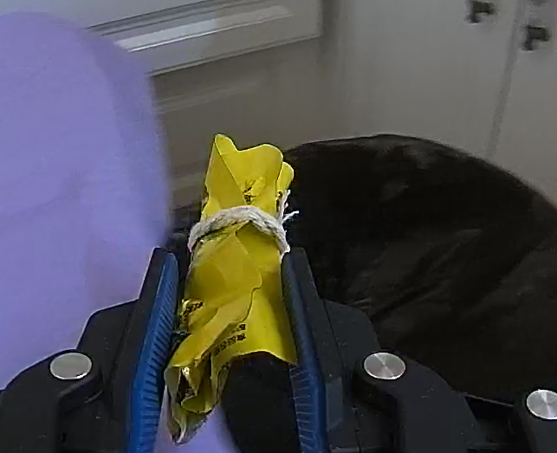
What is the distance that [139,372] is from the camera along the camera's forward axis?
80 millimetres

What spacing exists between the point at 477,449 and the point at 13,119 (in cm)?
29.4

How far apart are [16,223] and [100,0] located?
0.492m

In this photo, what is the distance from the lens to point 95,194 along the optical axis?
0.766ft

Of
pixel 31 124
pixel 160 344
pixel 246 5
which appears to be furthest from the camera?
pixel 246 5

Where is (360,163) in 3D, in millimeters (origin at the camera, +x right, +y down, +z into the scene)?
(60, -45, 385)

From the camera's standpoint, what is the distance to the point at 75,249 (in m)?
0.209

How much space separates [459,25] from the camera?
0.543 meters

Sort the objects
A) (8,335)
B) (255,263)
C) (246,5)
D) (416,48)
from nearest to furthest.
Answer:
(255,263) < (8,335) < (416,48) < (246,5)

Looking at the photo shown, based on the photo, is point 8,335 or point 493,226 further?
point 493,226

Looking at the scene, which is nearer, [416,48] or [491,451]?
[491,451]

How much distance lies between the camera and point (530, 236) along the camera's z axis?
33.3 cm

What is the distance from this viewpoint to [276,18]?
0.739 m

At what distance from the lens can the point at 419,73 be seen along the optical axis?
64.6 cm

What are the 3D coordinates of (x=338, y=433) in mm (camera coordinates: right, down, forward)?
(9, 30, 72)

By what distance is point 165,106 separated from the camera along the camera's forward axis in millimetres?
820

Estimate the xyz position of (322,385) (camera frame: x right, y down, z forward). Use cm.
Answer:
(0.7, 2.5, 8.0)

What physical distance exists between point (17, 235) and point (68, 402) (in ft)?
0.550

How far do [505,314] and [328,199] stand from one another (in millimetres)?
155

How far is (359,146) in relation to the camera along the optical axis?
37.9 cm

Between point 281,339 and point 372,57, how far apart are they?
696 mm

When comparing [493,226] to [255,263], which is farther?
[493,226]

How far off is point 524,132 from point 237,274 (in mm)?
497
